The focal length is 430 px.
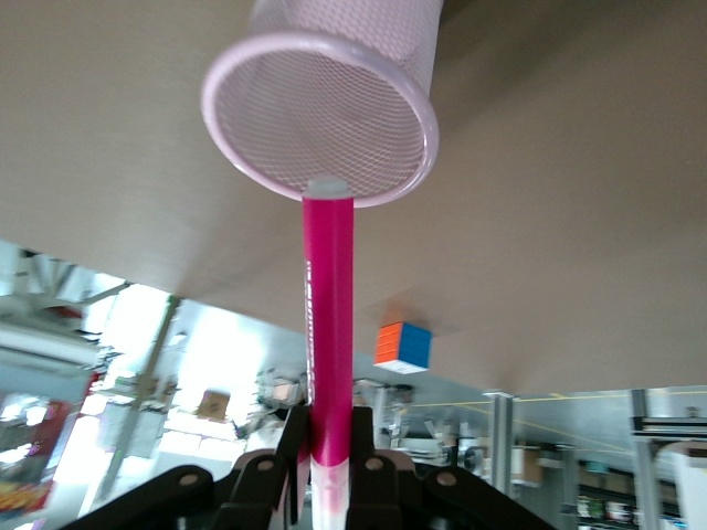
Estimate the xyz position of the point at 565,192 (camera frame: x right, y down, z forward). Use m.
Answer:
(0.152, -0.056, 0.311)

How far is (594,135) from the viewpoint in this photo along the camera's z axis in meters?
0.257

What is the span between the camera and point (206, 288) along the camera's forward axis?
0.612m

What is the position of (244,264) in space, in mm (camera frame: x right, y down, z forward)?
(-135, -6, 513)

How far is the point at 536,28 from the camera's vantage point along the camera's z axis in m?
0.202

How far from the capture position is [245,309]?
0.678m

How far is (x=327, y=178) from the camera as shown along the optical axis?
120 millimetres

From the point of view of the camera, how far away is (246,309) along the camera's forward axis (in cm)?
67.7

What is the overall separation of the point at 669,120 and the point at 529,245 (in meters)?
0.162

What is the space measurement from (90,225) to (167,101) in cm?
26.8

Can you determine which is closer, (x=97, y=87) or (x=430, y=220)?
(x=97, y=87)

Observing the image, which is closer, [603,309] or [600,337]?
[603,309]

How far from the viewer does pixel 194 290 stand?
2.065ft

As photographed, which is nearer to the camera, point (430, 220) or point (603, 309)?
point (430, 220)

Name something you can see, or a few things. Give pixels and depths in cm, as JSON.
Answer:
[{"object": "magenta-pink marker", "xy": [328, 341], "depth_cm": 12.9}, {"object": "pale pink cup", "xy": [320, 123], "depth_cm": 19.6}]

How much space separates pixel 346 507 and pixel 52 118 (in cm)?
34.2

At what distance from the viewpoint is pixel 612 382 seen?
30.33 inches

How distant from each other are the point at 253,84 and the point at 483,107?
145 millimetres
